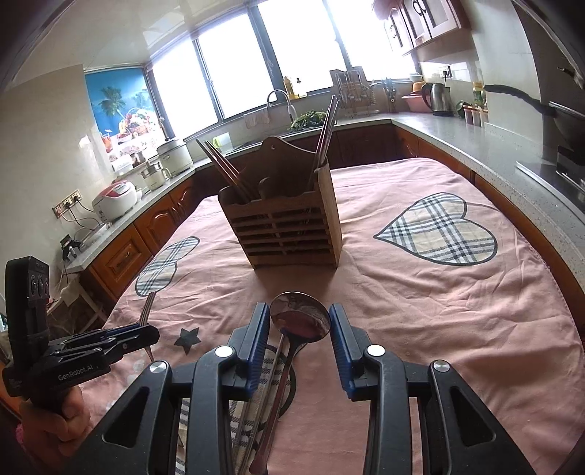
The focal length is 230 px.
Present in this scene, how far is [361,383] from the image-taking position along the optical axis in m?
0.066

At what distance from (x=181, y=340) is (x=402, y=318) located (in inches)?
11.27

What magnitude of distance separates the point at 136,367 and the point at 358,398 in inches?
13.51

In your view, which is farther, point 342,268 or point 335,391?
point 342,268

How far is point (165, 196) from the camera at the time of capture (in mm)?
1241

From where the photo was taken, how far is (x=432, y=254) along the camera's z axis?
27.1 centimetres

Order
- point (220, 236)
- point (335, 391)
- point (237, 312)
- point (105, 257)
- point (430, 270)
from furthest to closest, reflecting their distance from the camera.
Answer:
point (105, 257) > point (220, 236) > point (237, 312) > point (430, 270) > point (335, 391)

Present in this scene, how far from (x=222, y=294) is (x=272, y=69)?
2.137 meters

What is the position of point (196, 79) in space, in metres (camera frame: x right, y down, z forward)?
(-1.055, -1.789, 1.669)

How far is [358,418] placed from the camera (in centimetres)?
14.9

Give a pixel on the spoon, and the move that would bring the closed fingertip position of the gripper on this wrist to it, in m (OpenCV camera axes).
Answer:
(300, 317), offset (0.000, -0.002, -0.016)

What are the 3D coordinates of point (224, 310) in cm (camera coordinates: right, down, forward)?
(-10.4, 8.5, 30.4)

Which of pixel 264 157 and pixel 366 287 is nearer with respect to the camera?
pixel 366 287

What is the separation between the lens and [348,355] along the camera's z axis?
0.254 ft

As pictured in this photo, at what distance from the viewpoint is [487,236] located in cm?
25.1

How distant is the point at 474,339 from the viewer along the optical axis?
15.3 centimetres

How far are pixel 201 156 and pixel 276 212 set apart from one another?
2.186m

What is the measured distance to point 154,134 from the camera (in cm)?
183.0
